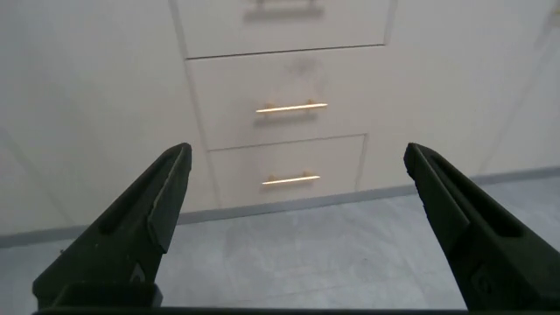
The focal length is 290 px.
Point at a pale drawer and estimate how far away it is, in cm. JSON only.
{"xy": [333, 77], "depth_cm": 62.3}
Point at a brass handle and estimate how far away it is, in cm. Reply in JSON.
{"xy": [308, 176], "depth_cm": 81.2}
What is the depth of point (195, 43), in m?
0.526
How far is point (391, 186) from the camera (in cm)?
92.0
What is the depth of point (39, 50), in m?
0.486
